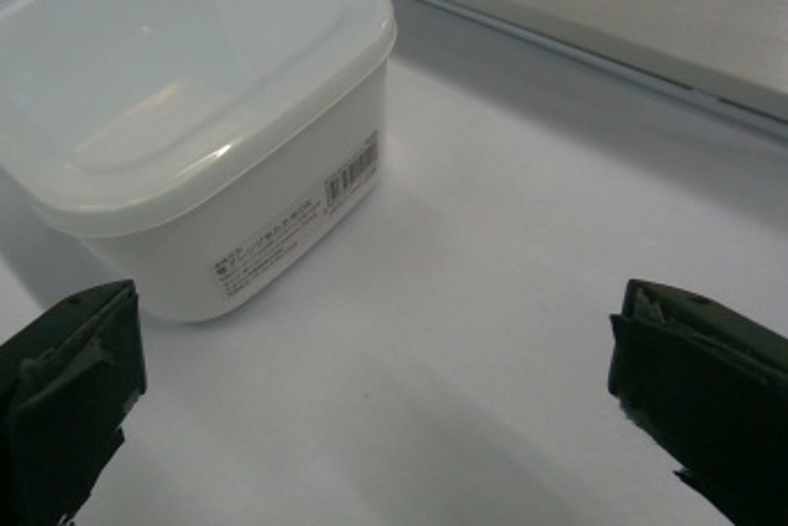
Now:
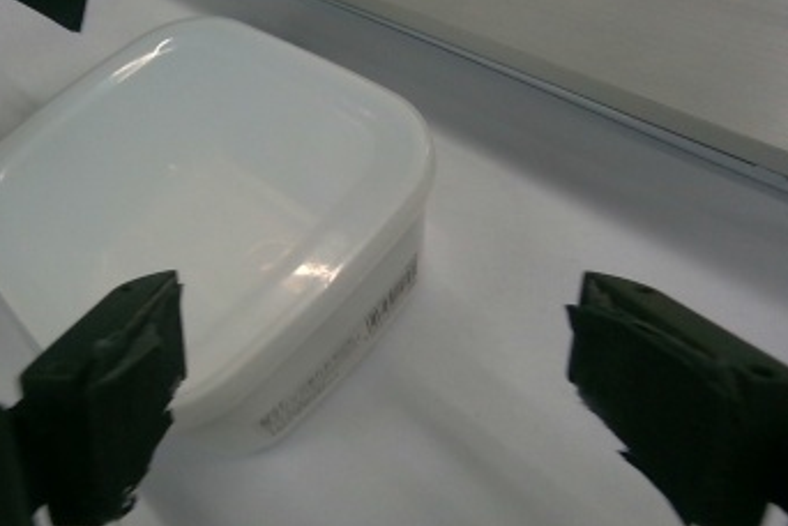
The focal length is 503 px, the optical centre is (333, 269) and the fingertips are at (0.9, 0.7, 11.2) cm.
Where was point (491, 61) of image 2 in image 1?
[458, 6]
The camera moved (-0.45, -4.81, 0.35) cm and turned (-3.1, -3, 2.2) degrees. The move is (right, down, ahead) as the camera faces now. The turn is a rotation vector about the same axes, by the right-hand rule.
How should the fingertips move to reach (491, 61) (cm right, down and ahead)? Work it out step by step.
Match in image 1: (458, 6)
Lens distortion: small
Without the rotation = (458, 6) rotated by (3.1, 3, -2.2) degrees = (479, -39)
Parallax in y = -39 − 61 = -100 px
Pixels from centre = -39 − 269 = -308 px
Depth = (focal length × move down − pixels from centre × move ahead) ÷ parallax = (503 × (-4.81) − (-308) × 0.35) ÷ (-100) = (-2419.43 − (-107.8)) ÷ (-100) = -2311.63 ÷ (-100) = 23.1 cm
Right of the camera = (x − centre x) × depth ÷ focal length = (491 − 333) × 23.1 ÷ 503 = 7.3 cm
Down from the camera = (y − centre y) × depth ÷ focal length = (61 − 269) × 23.1 ÷ 503 = -9.6 cm
From the fingertips = (right, down, depth) − fingertips = (7.3, -9.6, 23.1) − (0.9, 0.7, 11.2) = (6.4, -10.3, 11.9) cm
If I closed now, would that point be between the fingertips? no
